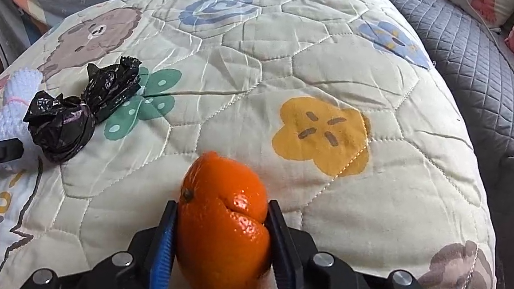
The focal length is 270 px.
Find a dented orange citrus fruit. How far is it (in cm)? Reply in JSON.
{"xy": [224, 231], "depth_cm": 9.1}
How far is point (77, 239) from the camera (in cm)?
14.3
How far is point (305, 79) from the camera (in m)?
0.20
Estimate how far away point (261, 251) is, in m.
0.09
